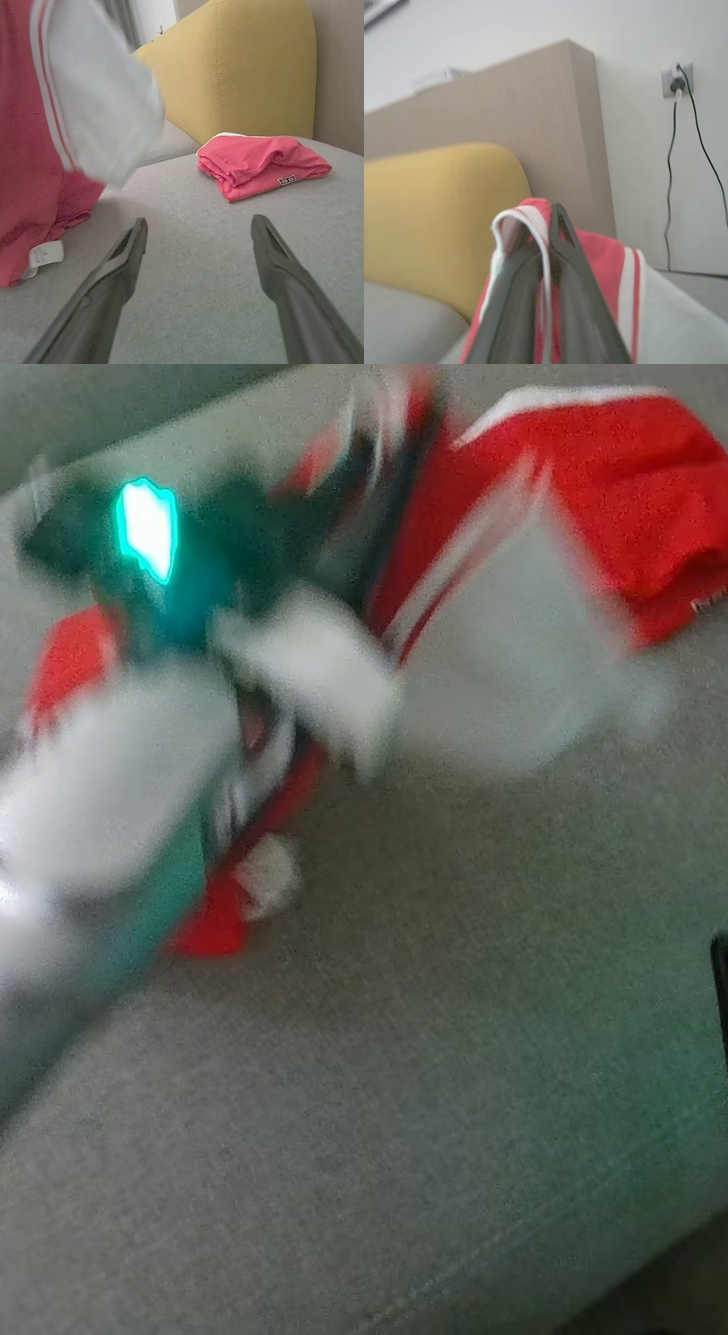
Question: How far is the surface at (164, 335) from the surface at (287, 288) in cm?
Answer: 15.7

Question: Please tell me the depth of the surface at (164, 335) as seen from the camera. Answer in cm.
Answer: 19.4

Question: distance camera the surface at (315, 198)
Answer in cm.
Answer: 30.9

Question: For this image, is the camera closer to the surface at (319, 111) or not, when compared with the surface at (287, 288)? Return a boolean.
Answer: False

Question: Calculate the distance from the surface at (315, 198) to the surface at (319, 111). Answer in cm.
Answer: 52.7

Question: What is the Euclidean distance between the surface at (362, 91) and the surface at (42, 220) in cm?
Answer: 70.3

